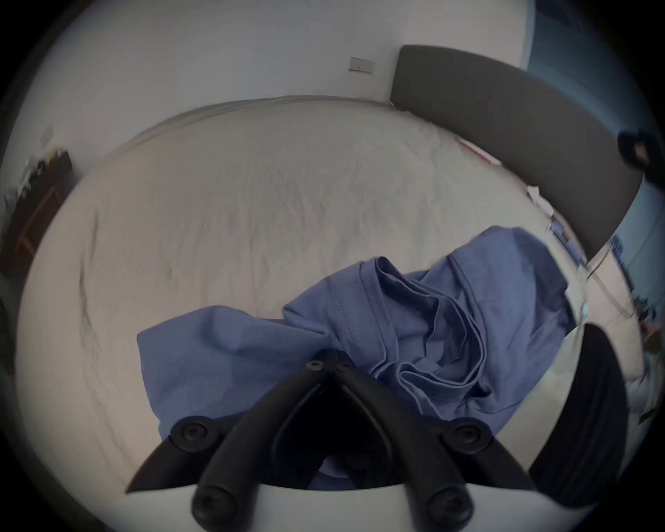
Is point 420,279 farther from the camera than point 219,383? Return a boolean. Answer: True
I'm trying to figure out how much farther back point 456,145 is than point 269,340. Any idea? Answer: 43.5 centimeters
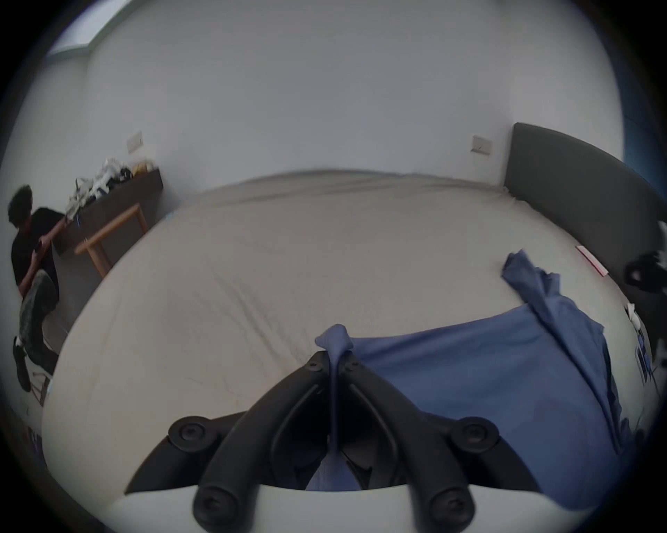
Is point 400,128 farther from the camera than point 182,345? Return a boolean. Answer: True
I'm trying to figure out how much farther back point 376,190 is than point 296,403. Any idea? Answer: 66.7 centimeters
